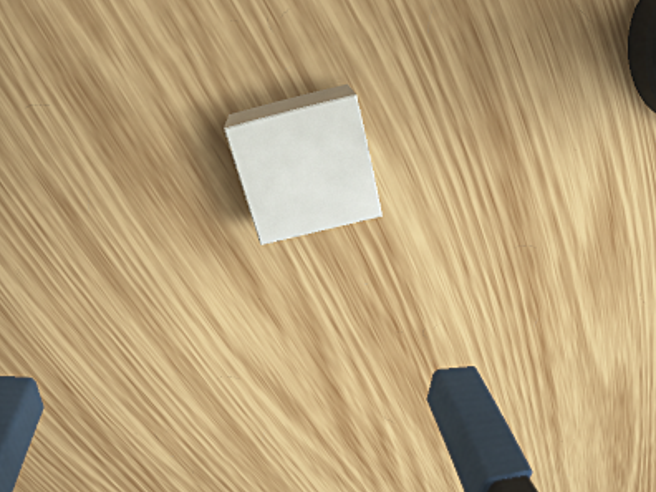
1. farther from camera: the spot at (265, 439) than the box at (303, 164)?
yes
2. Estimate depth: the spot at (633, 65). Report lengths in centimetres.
Around 25.6 cm.
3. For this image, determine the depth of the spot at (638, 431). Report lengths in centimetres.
Estimated at 41.0 cm.
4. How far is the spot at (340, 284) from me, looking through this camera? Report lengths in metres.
It's 0.307 m away.
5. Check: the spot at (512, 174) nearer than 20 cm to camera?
no
